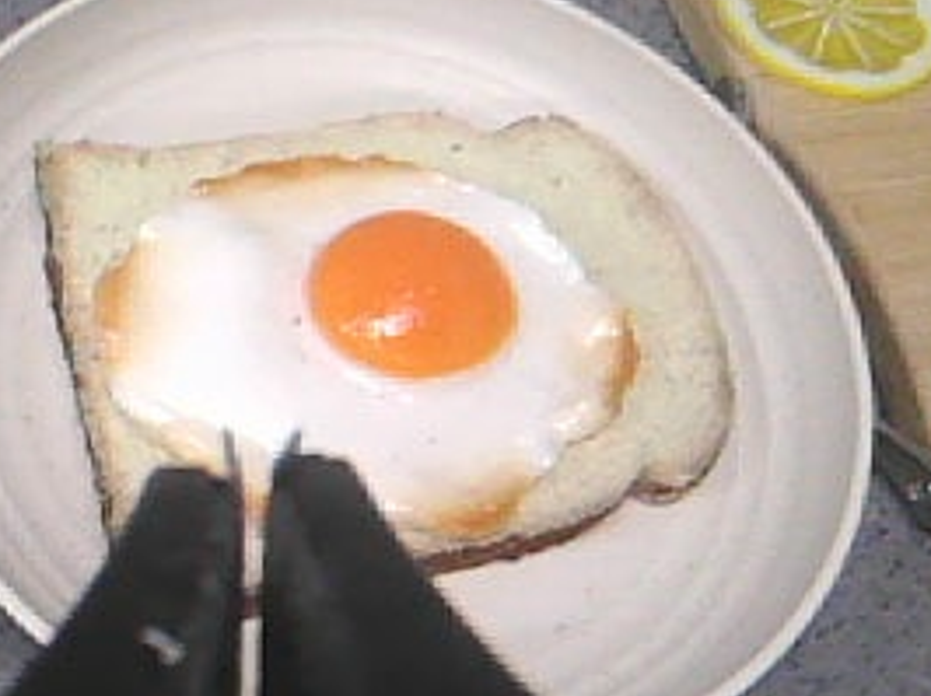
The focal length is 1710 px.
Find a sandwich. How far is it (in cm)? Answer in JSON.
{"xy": [383, 334], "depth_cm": 33.4}
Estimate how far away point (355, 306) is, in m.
0.337
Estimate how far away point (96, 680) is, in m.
0.088
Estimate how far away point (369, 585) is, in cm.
9.9
